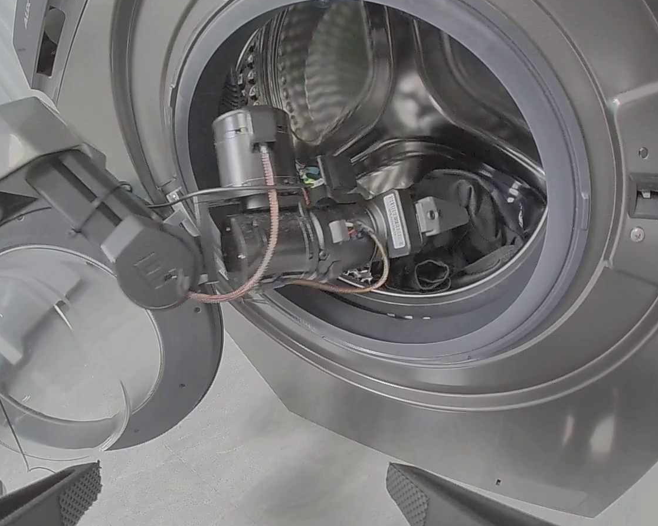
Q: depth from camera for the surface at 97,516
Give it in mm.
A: About 476 millimeters.
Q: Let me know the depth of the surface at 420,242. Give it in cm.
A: Depth: 24.8 centimeters.
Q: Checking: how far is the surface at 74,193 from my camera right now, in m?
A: Roughly 0.149 meters.
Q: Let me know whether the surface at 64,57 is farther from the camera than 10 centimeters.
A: yep
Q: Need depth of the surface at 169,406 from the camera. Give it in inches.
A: About 14.9 inches.
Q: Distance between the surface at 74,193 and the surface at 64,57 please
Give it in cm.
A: My estimate is 20.7 centimeters.
